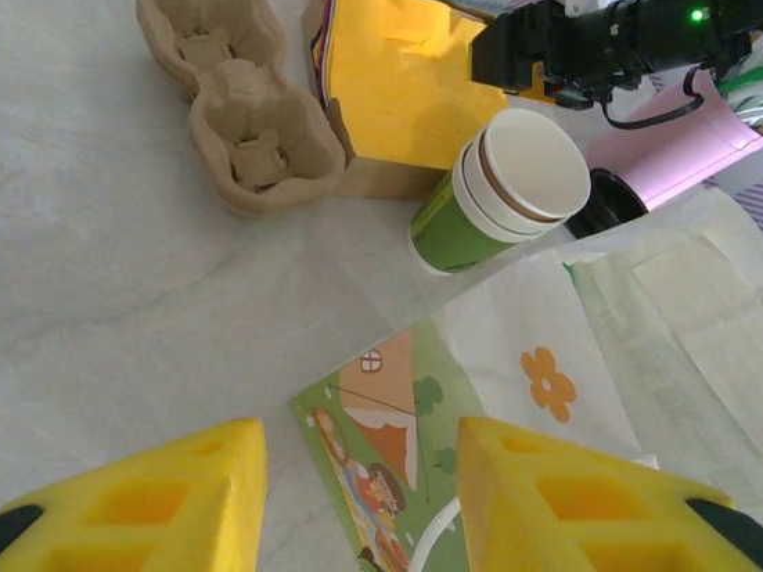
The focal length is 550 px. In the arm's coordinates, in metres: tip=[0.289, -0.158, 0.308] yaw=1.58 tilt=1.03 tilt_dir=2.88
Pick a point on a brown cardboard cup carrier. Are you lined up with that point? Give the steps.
Brown cardboard cup carrier: at (267, 146)
Where the gripper would land if it went straight down: (160, 519)
Offset right in the picture: about 0.038 m
Offset up in the picture: about 0.272 m
Picture right, in the arm's axes = (cos(yaw), sin(yaw)) = (cos(1.58), sin(1.58)) = (-0.009, 1.000)
Picture up, in the arm's axes = (-sin(yaw), cos(yaw)) = (-1.000, -0.009)
Move = offset right * picture right + offset up * picture up = 0.038 * (-0.009, 1.000) + 0.272 * (-1.000, -0.009) = (-0.272, 0.036) m
Target = tip + move = (0.289, -0.158) + (-0.272, 0.036) = (0.017, -0.122) m
Length of the move = sqrt((-0.272)^2 + 0.036^2) = 0.274 m
Lined up (within 0.02 m)? 0.274 >= 0.02, so no
